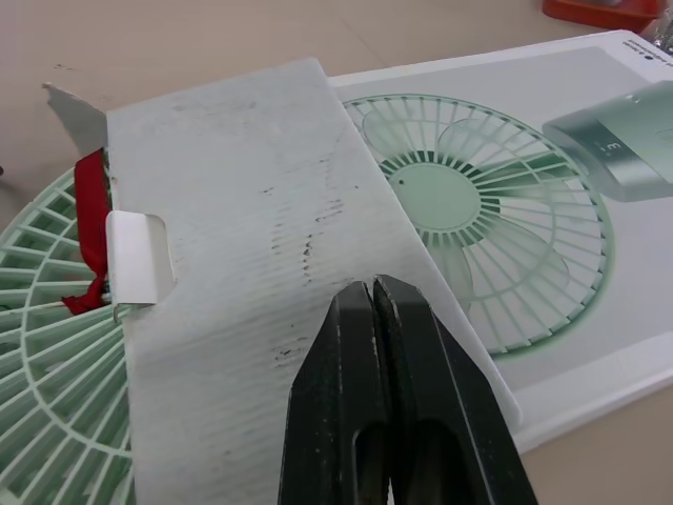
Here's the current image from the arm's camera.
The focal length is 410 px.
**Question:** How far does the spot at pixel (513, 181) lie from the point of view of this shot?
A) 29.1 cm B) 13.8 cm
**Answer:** B) 13.8 cm

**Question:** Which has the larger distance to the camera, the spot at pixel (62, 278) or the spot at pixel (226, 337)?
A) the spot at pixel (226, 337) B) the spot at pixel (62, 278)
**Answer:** B) the spot at pixel (62, 278)

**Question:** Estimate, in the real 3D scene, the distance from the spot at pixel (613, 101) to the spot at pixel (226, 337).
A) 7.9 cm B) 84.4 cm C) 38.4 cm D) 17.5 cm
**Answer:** D) 17.5 cm

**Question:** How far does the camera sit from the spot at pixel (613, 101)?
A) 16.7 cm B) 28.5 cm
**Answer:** A) 16.7 cm

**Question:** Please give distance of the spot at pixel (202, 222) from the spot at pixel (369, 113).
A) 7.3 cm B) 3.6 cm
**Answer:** A) 7.3 cm

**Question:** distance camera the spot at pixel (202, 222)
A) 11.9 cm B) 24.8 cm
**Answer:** A) 11.9 cm

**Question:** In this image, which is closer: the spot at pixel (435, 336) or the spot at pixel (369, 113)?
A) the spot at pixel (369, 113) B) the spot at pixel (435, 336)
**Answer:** B) the spot at pixel (435, 336)

